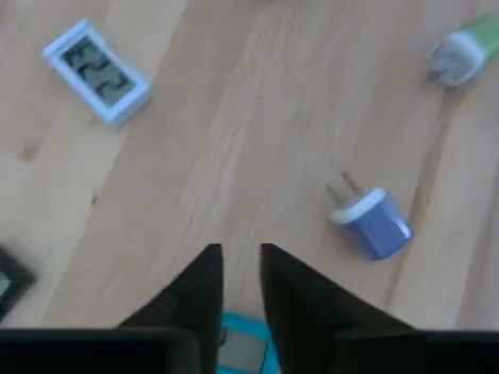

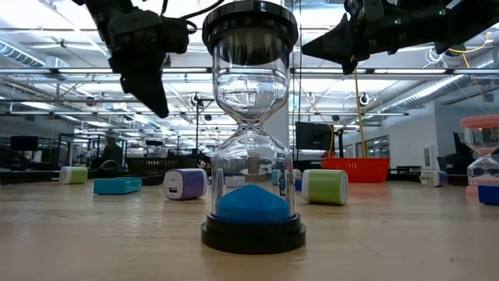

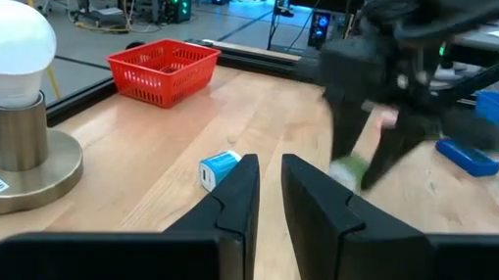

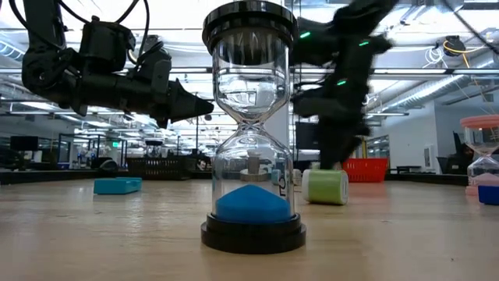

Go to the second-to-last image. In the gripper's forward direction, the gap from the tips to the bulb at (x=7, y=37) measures 0.116 m.
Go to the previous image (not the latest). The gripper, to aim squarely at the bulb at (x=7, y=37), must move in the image up.
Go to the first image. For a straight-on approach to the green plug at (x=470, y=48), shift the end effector 0.152 m to the right and 0.069 m up.
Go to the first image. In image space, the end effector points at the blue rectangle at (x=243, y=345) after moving down.
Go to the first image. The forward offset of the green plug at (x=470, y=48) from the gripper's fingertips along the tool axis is 0.132 m.
